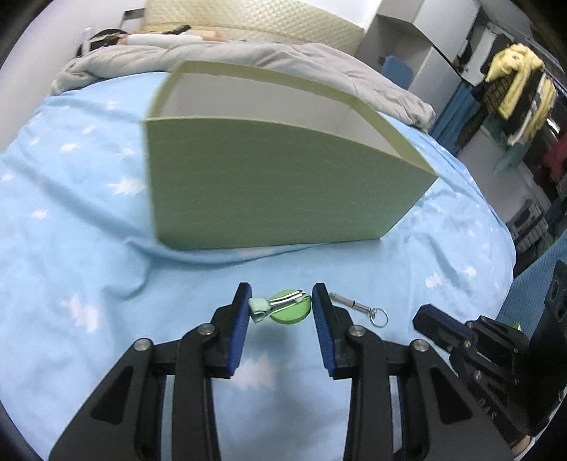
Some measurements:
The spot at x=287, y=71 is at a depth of 54.9 cm.
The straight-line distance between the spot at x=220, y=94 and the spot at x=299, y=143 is 17.4 cm.
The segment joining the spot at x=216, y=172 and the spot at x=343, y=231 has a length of 13.4 cm.
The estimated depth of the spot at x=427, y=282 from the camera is 22.3 cm.
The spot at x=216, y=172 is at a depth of 11.3 cm.
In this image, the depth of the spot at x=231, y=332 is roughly 7.8 cm.
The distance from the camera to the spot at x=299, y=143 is 11.4 cm.
